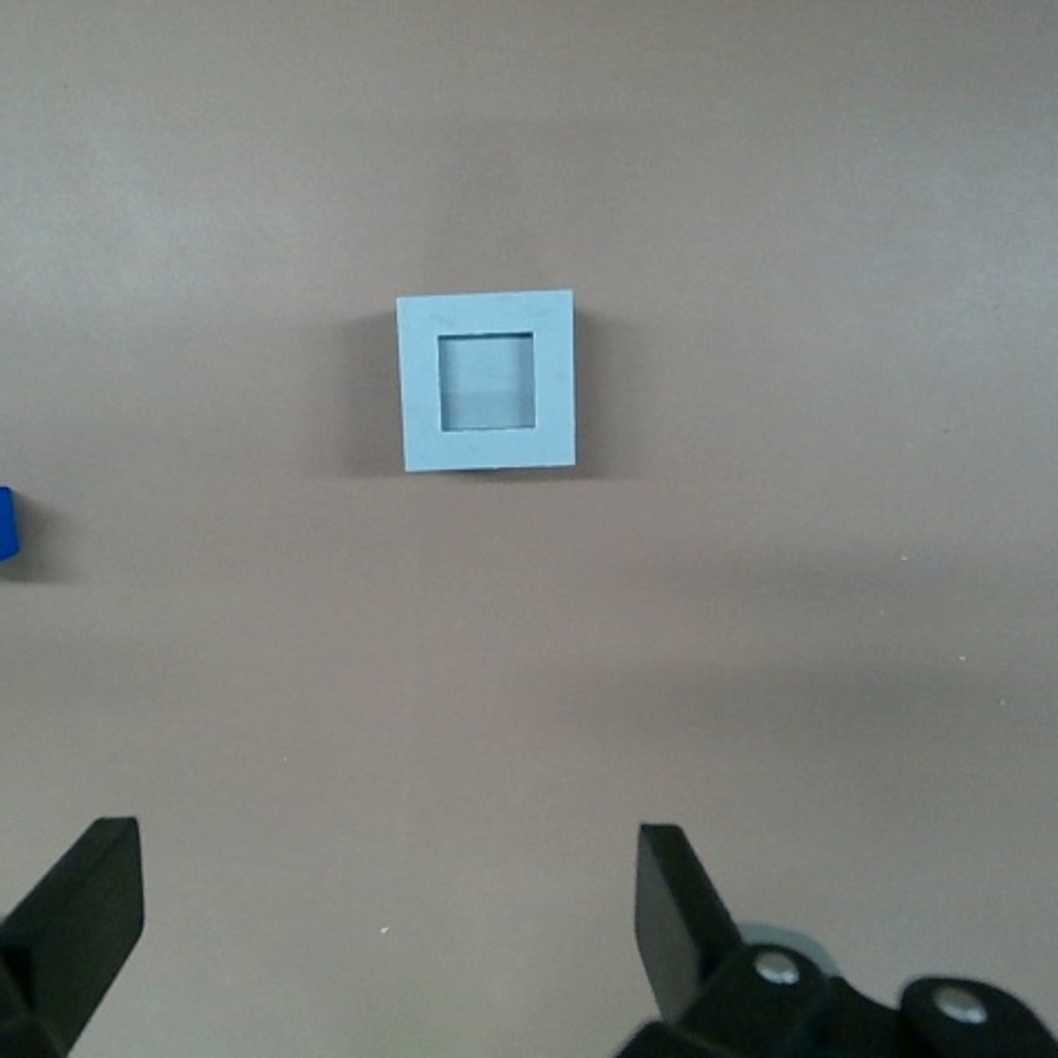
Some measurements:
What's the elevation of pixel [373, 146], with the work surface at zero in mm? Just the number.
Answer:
0
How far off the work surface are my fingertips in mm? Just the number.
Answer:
388
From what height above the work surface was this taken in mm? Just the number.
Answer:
530
